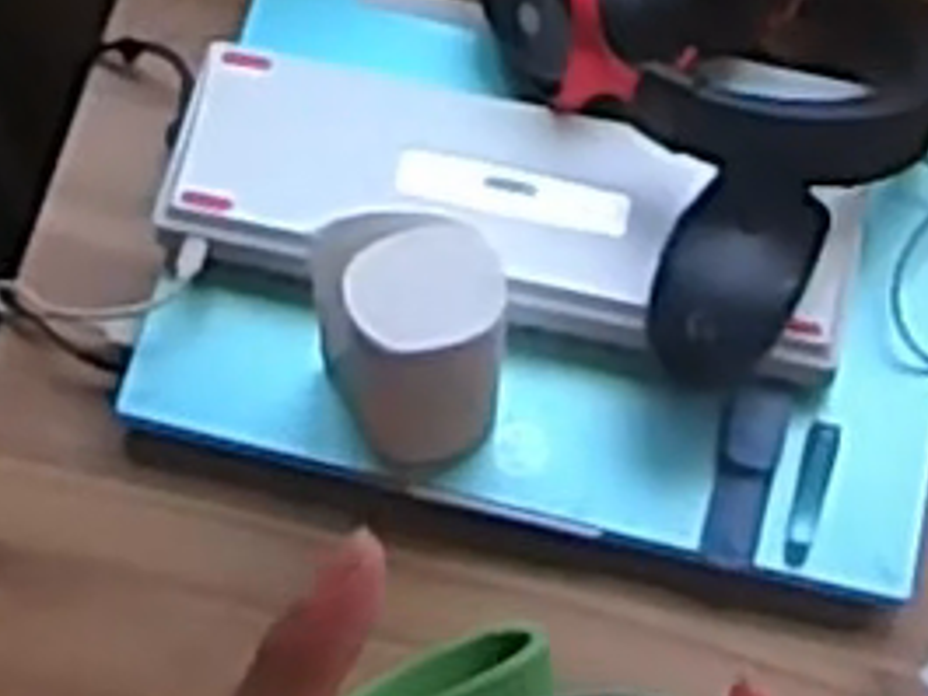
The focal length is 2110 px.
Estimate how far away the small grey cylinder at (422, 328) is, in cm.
87.3
